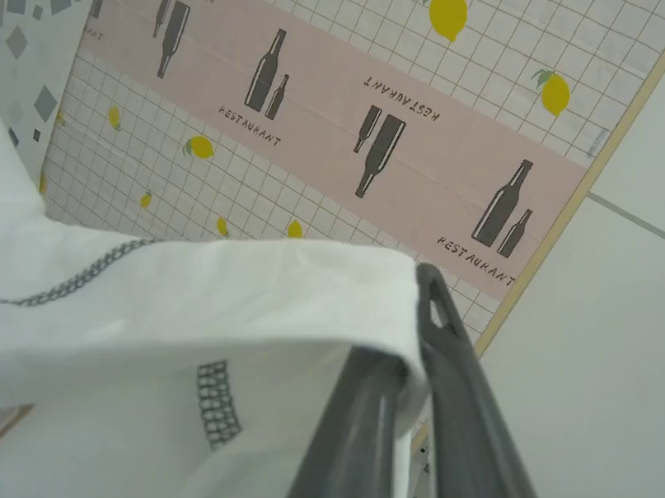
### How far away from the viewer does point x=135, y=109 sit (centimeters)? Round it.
110 centimeters

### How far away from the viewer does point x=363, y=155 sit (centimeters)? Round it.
86 centimeters

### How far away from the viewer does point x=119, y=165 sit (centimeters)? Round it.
116 centimeters

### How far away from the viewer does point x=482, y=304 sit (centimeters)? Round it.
80 centimeters

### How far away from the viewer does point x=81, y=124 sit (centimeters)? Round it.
119 centimeters

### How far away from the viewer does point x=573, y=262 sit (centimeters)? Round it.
85 centimeters

